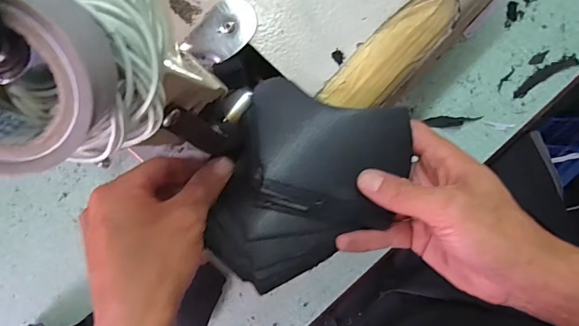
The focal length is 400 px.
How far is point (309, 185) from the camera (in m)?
0.27
